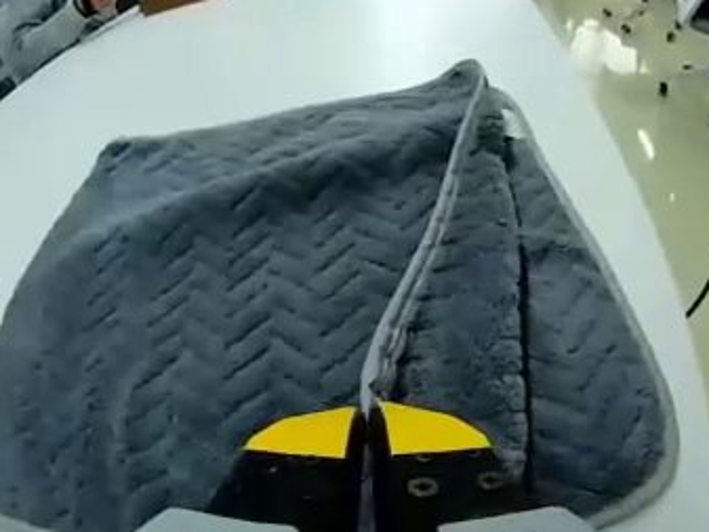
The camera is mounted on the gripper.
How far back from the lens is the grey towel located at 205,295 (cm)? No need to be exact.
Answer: 23 centimeters
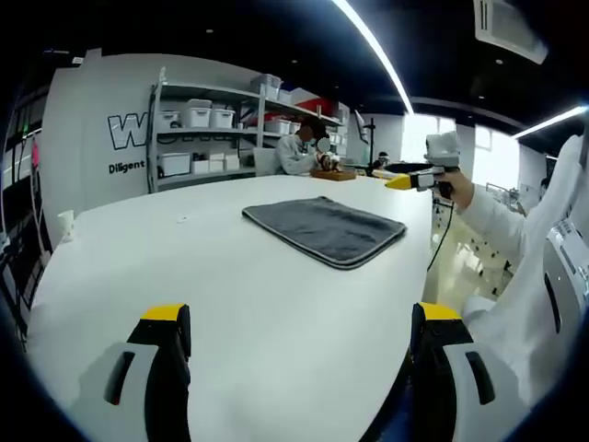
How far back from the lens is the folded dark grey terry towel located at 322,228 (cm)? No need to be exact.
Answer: 45 centimeters
